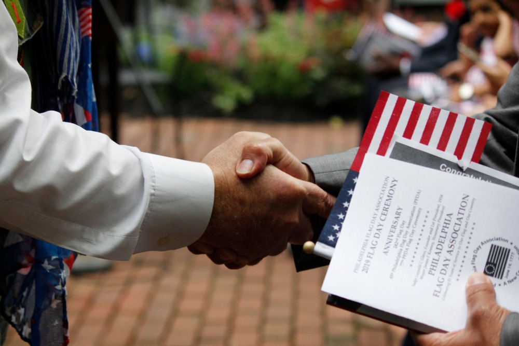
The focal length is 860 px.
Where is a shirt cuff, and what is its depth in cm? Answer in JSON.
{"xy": [175, 204], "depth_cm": 82.6}
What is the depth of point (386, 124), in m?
0.82
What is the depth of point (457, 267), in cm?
76.0
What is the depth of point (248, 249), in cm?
91.4
